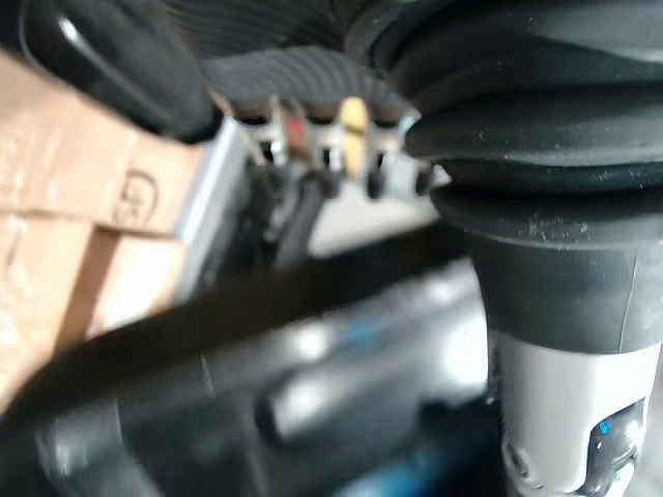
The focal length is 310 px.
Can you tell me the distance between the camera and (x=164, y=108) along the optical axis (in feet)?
1.231

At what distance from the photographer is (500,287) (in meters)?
0.077

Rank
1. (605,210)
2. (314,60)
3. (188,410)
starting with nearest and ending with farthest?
1. (605,210)
2. (314,60)
3. (188,410)

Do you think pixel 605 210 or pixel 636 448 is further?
pixel 636 448

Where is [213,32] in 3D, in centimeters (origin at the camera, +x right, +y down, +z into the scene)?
(-3.1, -5.4, 7.5)

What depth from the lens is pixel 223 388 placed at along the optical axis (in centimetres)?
11.3

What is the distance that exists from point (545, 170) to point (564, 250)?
1.6cm

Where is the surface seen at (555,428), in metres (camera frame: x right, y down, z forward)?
(0.057, 0.045, 0.084)

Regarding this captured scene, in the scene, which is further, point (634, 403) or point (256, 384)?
point (256, 384)

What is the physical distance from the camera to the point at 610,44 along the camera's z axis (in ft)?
0.155

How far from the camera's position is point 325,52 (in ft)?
0.253

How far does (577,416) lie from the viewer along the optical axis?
0.250 feet

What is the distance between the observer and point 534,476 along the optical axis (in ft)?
0.341

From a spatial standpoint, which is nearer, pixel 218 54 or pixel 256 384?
pixel 218 54

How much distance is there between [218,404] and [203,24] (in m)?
0.115

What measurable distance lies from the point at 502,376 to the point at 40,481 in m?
0.135

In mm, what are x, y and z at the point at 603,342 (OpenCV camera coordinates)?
(55, 18, 66)

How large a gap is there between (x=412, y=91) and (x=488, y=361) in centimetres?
7.9

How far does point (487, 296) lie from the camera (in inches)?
3.26

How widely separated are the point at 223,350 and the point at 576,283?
0.296ft

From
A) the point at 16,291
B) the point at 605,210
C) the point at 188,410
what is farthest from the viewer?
the point at 16,291

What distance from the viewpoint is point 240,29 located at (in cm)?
7.5
